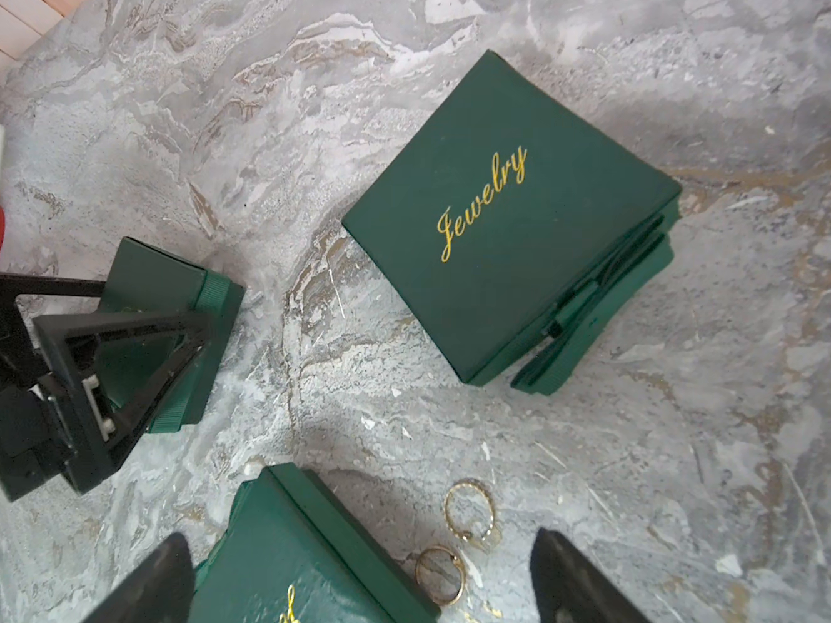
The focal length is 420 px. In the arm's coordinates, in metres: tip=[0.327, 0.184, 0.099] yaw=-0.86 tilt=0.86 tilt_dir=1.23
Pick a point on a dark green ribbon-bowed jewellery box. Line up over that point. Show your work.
Dark green ribbon-bowed jewellery box: pixel (514, 219)
Where the gripper would land: (478, 504)
Offset right in the image ≈ 0.029 m
Offset up in the image ≈ 0.094 m
Image right, in the arm's axes = (cos(yaw), sin(yaw)) = (cos(-0.86), sin(-0.86)) = (0.652, -0.758)
Image up, in the arm's axes = (-sin(yaw), cos(yaw)) = (0.758, 0.652)
Move = offset right × image right + offset up × image up = 0.029 × (0.652, -0.758) + 0.094 × (0.758, 0.652) = (0.090, 0.039) m
Goal = tip + move = (0.327, 0.184) + (0.090, 0.039) = (0.417, 0.223) m
Distance to move = √(0.090² + 0.039²) = 0.098 m
Already lined up (within 0.02 m)? 0.098 ≥ 0.02, so no
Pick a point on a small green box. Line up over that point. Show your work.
Small green box: pixel (156, 282)
Where the gripper would land: (478, 504)
Offset right in the image ≈ -0.166 m
Offset up in the image ≈ 0.102 m
Image right, in the arm's axes = (cos(yaw), sin(yaw)) = (cos(-0.86), sin(-0.86)) = (0.652, -0.758)
Image up, in the arm's axes = (-sin(yaw), cos(yaw)) = (0.758, 0.652)
Move = offset right × image right + offset up × image up = -0.166 × (0.652, -0.758) + 0.102 × (0.758, 0.652) = (-0.031, 0.192) m
Goal = tip + move = (0.327, 0.184) + (-0.031, 0.192) = (0.296, 0.376) m
Distance to move = √((-0.031)² + 0.192²) = 0.194 m
Already lined up (within 0.02 m)? 0.194 ≥ 0.02, so no
